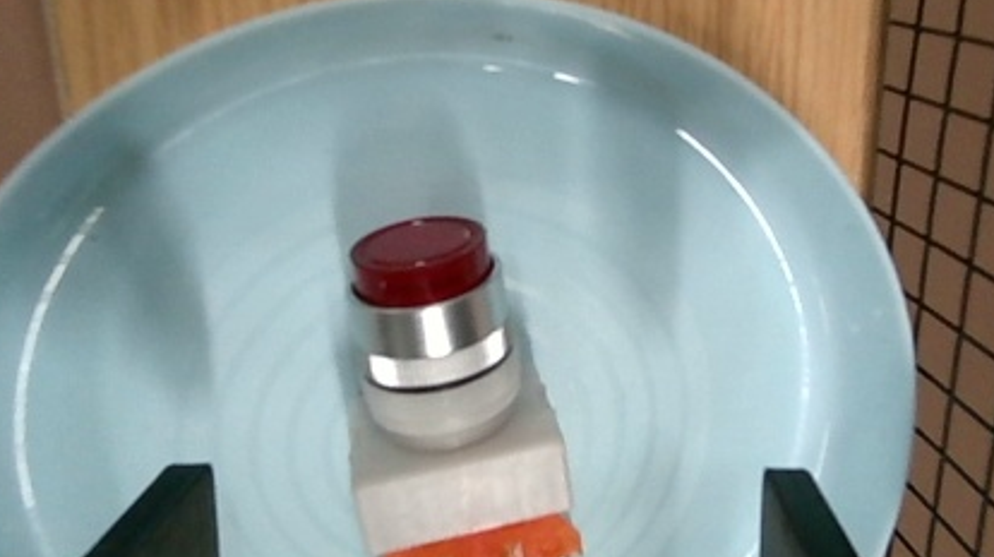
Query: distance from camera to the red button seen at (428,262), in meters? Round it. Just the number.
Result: 0.16
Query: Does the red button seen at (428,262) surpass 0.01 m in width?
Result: yes
